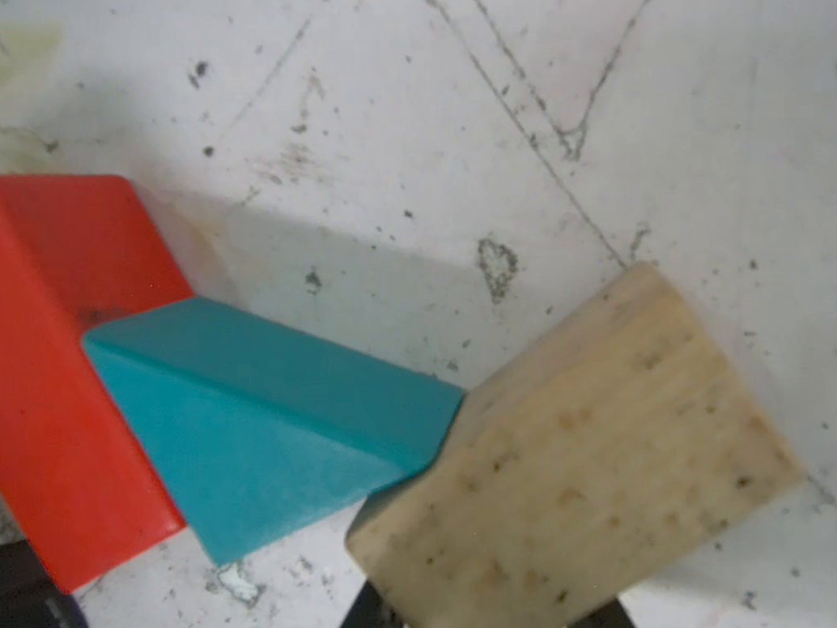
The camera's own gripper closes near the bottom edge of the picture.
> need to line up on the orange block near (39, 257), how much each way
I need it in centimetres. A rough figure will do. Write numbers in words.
Seven centimetres to the left; five centimetres up
